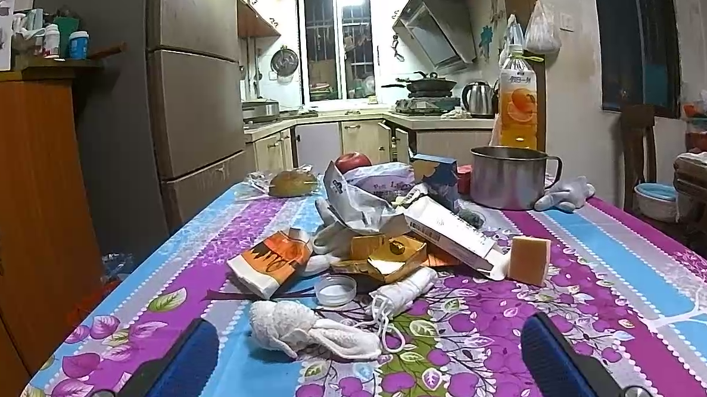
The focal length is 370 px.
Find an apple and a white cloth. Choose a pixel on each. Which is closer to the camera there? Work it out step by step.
Apple: at (349, 159), depth ≈ 74.0 cm
White cloth: at (283, 325), depth ≈ 25.5 cm
Depths: 25.5 < 74.0
Closer: white cloth
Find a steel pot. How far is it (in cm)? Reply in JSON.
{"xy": [505, 175], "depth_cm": 55.7}
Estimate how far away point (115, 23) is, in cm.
69.4
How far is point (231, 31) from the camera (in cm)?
115.7
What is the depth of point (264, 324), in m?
0.255
